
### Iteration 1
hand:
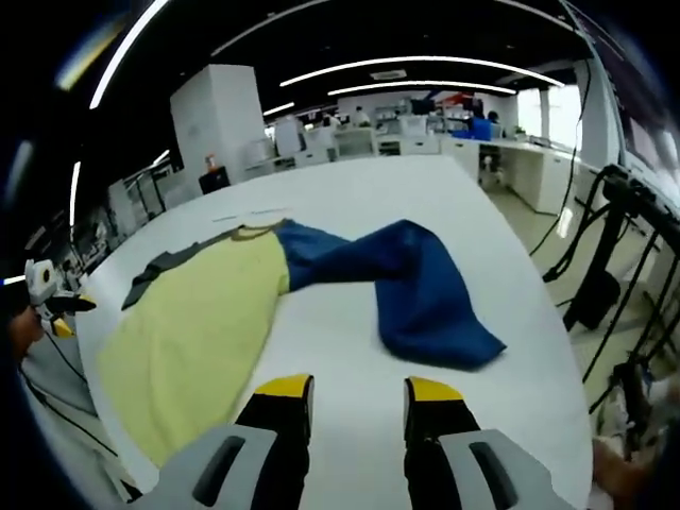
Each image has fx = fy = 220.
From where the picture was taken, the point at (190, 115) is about 2095 mm away.

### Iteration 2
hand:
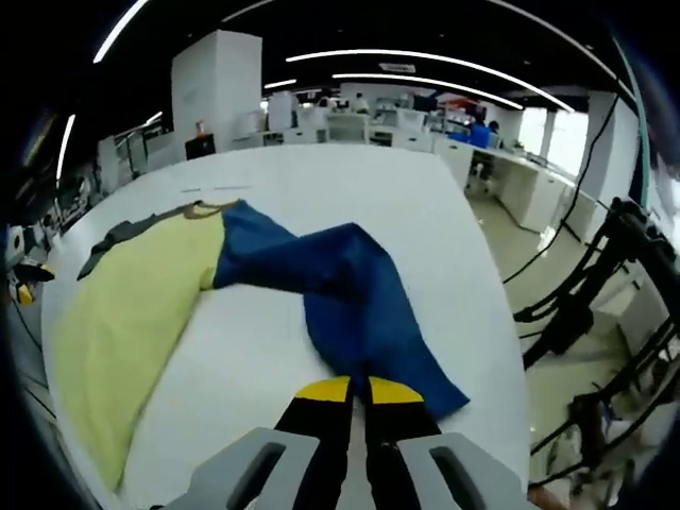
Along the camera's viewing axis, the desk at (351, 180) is 439 mm out.
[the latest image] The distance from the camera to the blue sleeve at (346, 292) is 172 mm.
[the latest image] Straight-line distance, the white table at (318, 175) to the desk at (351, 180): 82 mm.
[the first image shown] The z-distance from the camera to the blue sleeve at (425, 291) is 180 mm.
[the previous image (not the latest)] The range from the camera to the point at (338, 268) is 252 mm.
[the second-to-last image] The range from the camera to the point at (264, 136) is 2929 mm.
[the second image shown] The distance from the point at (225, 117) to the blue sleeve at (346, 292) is 3273 mm.
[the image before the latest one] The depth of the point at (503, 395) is 106 mm.
